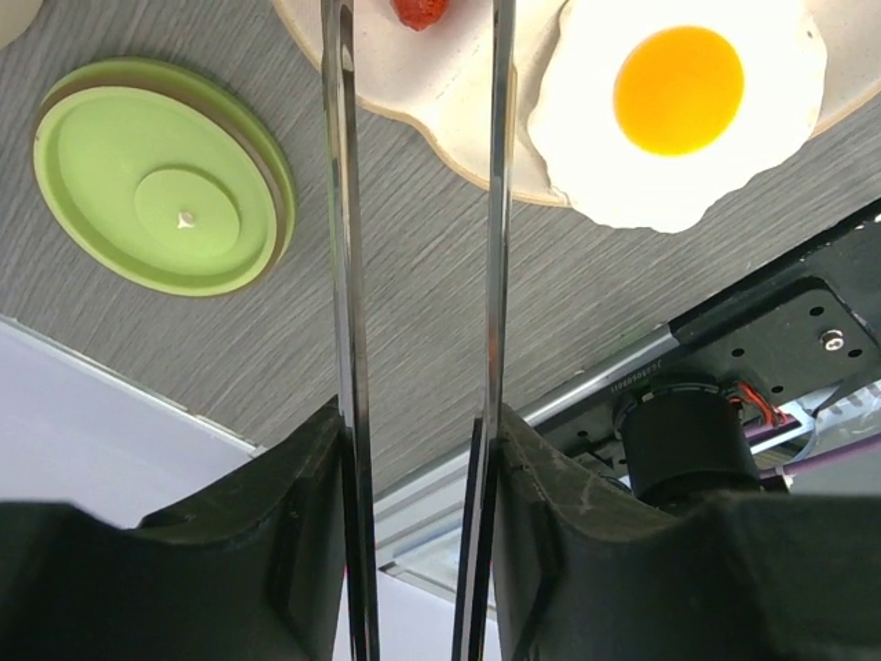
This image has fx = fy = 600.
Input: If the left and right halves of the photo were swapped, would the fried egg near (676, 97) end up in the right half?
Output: No.
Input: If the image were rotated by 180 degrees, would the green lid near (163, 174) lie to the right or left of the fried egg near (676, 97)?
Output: Right.
